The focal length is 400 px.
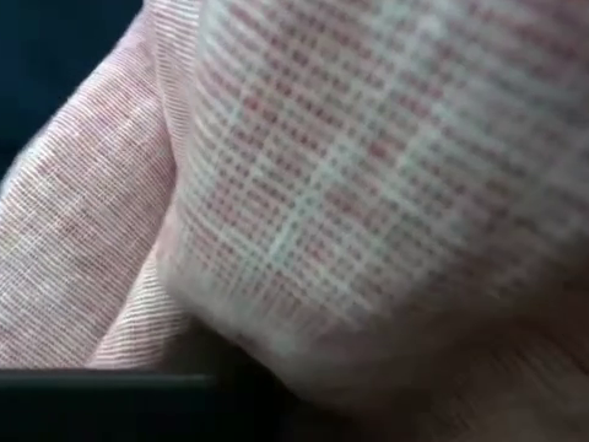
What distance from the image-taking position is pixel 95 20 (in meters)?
0.166

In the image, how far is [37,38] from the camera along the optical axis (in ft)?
0.519

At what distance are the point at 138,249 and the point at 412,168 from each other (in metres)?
0.062

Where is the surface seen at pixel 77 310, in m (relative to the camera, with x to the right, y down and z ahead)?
(-0.047, 0.019, 0.083)

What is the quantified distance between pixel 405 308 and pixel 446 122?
23 millimetres

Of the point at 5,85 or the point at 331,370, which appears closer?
the point at 331,370

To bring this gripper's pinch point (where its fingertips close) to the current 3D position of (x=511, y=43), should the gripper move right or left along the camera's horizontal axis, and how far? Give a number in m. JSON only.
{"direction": "right", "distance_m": 0.018}

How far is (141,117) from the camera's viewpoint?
0.287 feet

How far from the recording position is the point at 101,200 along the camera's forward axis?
0.280 ft

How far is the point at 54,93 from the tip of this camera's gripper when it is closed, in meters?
0.160

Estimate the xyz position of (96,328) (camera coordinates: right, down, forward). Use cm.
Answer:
(-4.2, 2.3, 8.2)

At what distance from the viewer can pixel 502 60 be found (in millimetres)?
44

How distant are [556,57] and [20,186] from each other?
100 millimetres

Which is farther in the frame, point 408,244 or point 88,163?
point 88,163

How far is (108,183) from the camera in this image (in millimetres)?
86

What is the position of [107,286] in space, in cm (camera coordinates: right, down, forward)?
(-4.1, 1.4, 8.4)

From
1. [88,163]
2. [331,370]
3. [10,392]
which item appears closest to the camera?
[10,392]

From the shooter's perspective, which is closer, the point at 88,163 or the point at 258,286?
the point at 258,286

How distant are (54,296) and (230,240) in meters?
0.050

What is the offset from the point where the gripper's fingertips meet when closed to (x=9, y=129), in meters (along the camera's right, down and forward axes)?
(-0.143, -0.064, 0.074)

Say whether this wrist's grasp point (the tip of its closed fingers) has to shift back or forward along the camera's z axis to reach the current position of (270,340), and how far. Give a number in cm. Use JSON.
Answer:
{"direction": "back", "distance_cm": 5.3}

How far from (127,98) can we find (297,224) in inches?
2.29

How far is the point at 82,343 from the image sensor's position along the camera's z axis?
0.267 feet

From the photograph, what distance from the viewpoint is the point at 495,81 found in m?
0.045

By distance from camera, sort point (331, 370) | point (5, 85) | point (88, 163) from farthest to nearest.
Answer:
point (5, 85) > point (88, 163) > point (331, 370)

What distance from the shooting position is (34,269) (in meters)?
0.084
